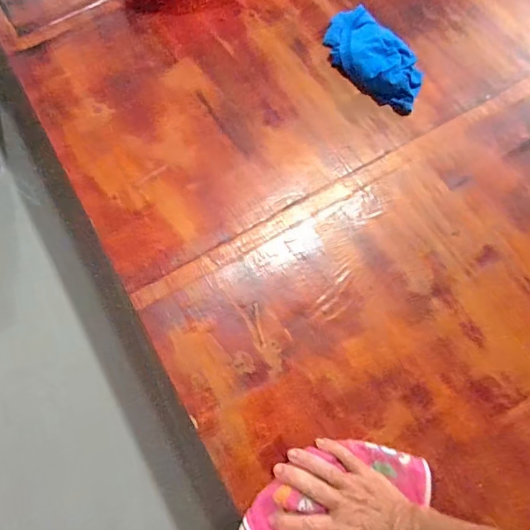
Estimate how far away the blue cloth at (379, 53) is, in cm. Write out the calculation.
Edge pixels: (329, 21), (417, 97)
True size ≈ 17.1 cm
Apparent size = √((417 - 329)² + (97 - 21)²) = 116 px
Focal length ≈ 440 px
Depth = focal length × true size / apparent size = 440 × 17.1 / 116 = 64.9 cm
